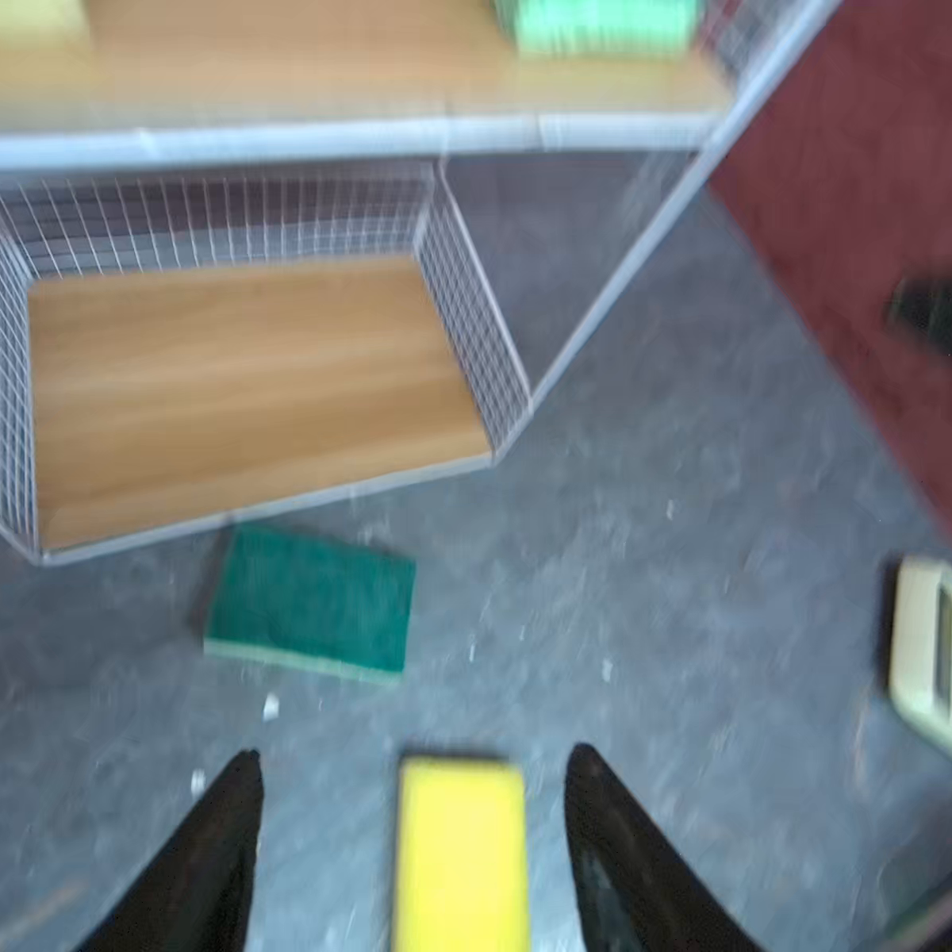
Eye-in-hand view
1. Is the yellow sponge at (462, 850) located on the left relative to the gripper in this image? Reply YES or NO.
NO
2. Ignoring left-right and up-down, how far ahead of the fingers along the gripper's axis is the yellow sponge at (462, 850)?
around 4.2 inches
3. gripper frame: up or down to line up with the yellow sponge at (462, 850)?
down
